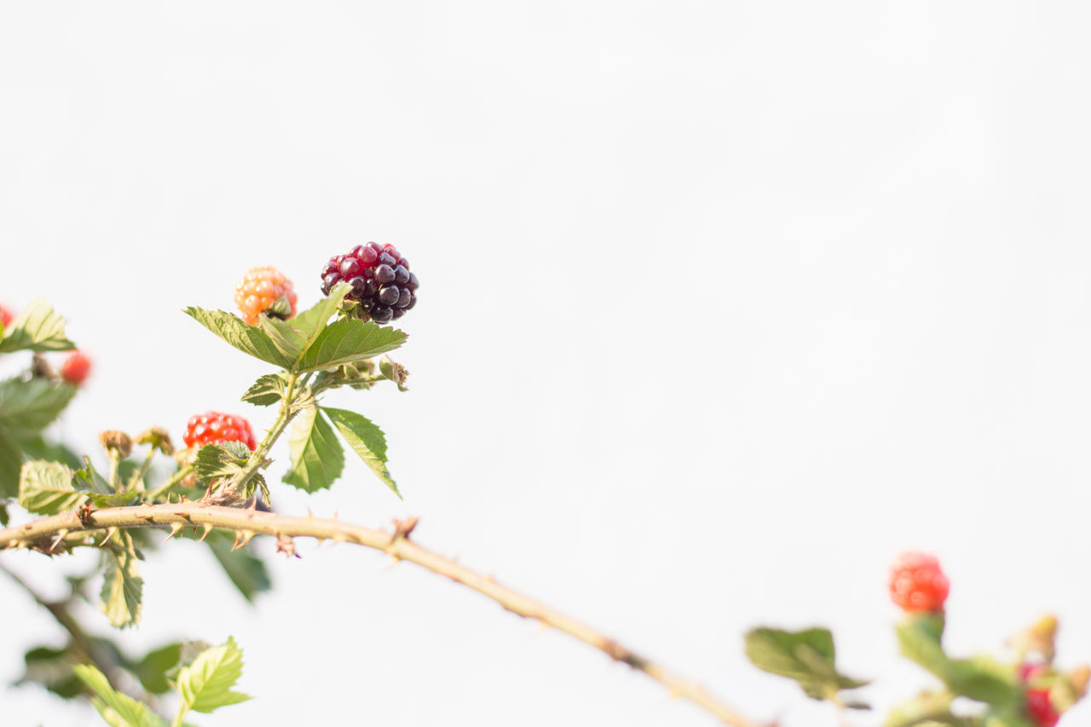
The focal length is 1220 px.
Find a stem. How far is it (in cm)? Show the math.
Location: (269, 435)
Edges: (239, 489), (308, 374)
Apparent size = sqrt((308 - 239)**2 + (489 - 374)**2) = 134 px
Physical size ~ 2.4 cm
Depth = focal length * physical size / apparent size = 1220 * 2.4 / 134 = 21.9 cm
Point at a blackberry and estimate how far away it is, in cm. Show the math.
Location: (373, 280)
Edges: (330, 260), (416, 302)
Apparent size = sqrt((416 - 330)**2 + (302 - 260)**2) = 96 px
Physical size ~ 1.9 cm
Depth = focal length * physical size / apparent size = 1220 * 1.9 / 96 = 24.1 cm
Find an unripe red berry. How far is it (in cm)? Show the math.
Location: (218, 430)
Edges: (186, 428), (253, 432)
Apparent size = sqrt((253 - 186)**2 + (432 - 428)**2) = 67 px
Physical size ~ 1.5 cm
Depth = focal length * physical size / apparent size = 1220 * 1.5 / 67 = 27.3 cm
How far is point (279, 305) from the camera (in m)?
0.236
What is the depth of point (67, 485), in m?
0.247
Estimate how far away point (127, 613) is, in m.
0.256
